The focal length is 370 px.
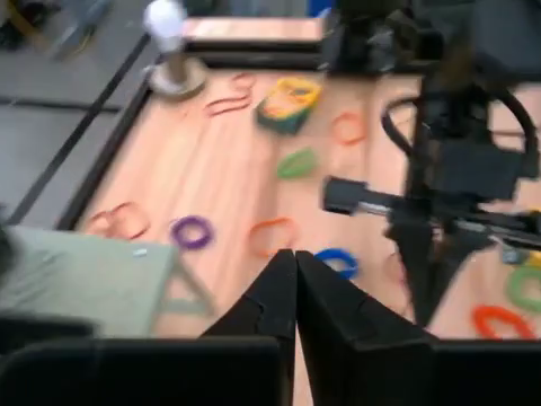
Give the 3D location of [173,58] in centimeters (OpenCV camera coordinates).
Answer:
(-16.5, -24.5, 61.2)

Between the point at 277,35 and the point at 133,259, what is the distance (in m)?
0.58

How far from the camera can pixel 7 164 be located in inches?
71.79

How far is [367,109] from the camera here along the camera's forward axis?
1.954 ft

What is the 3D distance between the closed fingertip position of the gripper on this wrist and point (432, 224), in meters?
0.19

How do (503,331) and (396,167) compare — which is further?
(396,167)

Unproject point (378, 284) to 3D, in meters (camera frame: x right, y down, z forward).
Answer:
(0.124, 0.094, 0.422)

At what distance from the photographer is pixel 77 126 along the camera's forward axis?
194.2 centimetres

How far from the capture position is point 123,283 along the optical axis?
28.0 cm

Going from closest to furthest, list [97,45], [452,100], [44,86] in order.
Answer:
[452,100] → [44,86] → [97,45]

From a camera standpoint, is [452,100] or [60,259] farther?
[60,259]

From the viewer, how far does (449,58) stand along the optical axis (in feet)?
0.83

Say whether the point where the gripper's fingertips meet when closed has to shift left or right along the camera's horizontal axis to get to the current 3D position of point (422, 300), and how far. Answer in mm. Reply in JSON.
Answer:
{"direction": "right", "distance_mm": 105}

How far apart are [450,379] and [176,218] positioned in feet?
1.60

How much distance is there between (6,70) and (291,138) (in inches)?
102.50

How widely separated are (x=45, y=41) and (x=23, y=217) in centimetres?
151.1

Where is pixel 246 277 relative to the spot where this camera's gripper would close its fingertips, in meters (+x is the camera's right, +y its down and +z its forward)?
(-0.037, 0.071, 0.330)

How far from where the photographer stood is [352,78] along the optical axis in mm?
646

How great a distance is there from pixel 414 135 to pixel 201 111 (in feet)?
1.39

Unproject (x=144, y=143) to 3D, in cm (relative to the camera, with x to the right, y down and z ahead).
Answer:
(-20.7, -9.7, 59.4)

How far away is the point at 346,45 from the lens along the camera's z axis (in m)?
0.62

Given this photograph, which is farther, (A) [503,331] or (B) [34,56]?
(B) [34,56]

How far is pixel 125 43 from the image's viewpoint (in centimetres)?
240.9

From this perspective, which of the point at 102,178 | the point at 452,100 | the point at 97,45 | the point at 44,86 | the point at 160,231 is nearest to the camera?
the point at 452,100

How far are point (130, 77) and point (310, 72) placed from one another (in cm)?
183.8

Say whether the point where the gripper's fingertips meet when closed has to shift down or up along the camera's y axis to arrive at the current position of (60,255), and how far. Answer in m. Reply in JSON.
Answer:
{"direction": "down", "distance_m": 0.024}

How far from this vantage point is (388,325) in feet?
0.21
